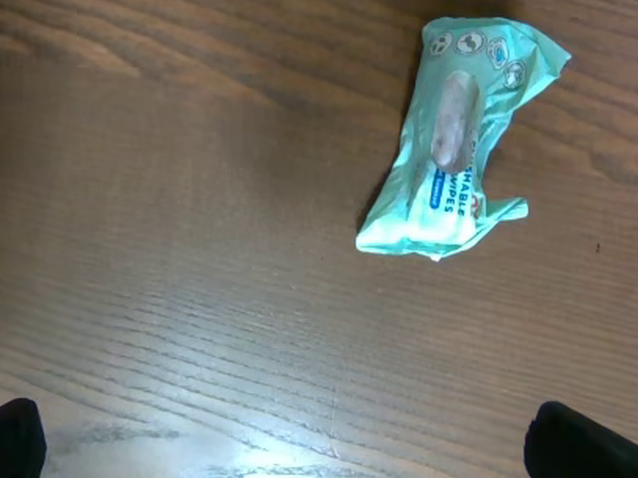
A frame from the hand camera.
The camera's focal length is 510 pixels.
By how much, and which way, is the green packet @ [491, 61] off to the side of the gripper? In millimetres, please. right: 93 mm
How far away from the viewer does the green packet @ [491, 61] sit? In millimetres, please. 223 mm
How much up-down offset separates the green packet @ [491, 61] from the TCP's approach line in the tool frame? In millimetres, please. up: 49 mm
